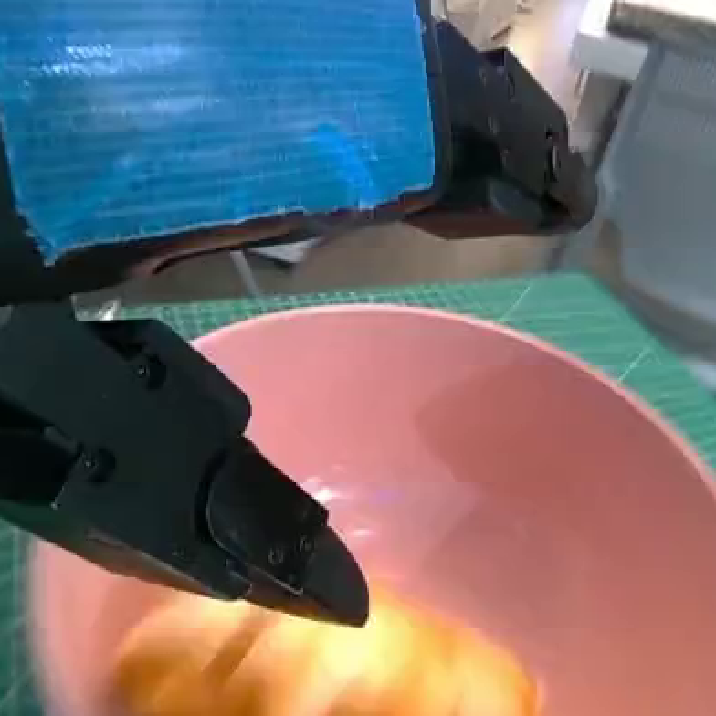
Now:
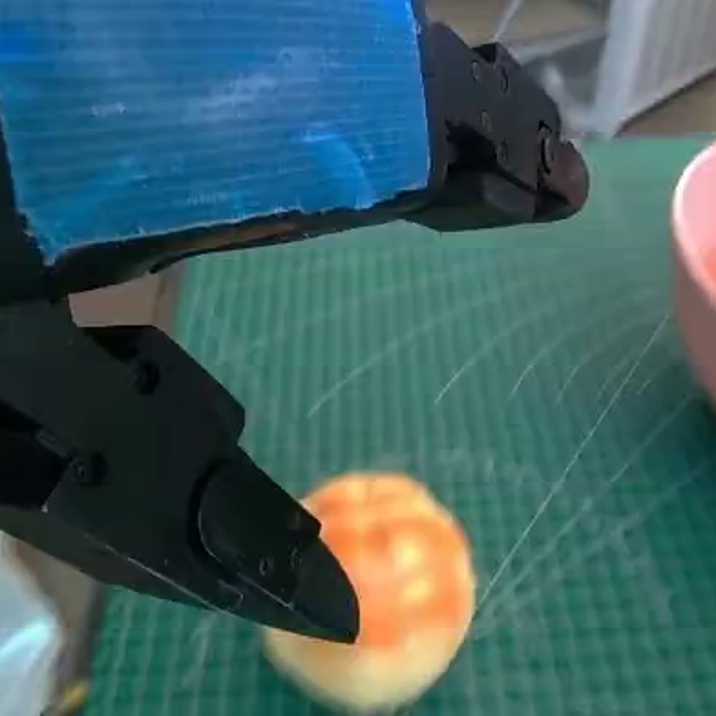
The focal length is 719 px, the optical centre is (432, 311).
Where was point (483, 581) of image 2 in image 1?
out of view
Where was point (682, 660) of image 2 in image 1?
out of view
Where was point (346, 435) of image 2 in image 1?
out of view
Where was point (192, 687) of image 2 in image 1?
out of view
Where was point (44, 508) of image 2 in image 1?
on the gripper
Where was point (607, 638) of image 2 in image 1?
out of view
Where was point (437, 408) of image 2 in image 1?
out of view
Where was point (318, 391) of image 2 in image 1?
out of view
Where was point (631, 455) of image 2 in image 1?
out of view
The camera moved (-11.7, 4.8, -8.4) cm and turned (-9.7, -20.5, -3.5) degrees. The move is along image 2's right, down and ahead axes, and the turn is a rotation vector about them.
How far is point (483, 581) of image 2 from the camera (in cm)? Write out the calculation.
In image 1: out of view, so can't triangulate
Depth by eye ≈ 27.7 cm
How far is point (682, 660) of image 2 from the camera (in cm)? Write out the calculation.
In image 1: out of view, so can't triangulate
Depth by eye ≈ 25.6 cm
